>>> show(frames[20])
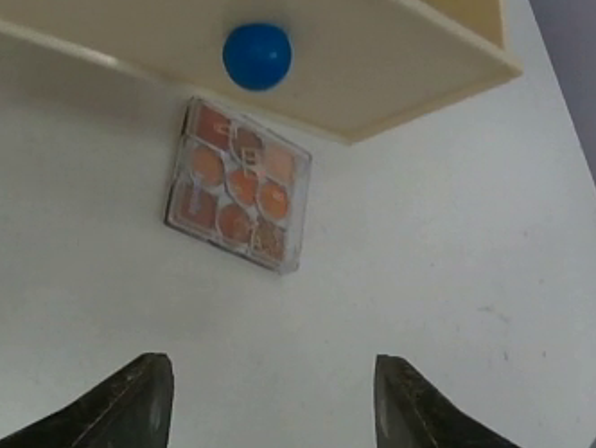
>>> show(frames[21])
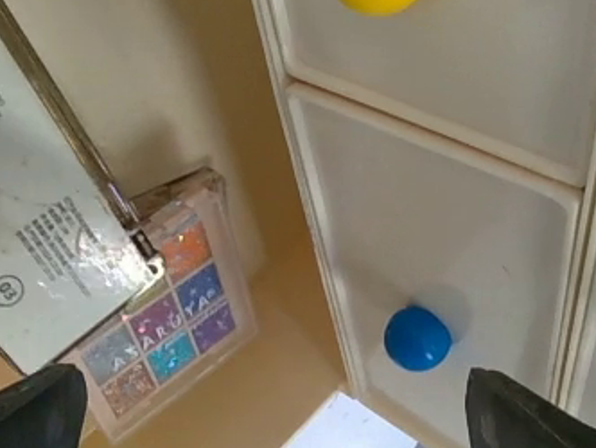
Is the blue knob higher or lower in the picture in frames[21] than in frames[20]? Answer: lower
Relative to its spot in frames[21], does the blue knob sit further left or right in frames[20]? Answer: left
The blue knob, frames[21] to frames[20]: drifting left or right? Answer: left
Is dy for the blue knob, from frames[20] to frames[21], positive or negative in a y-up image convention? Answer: negative
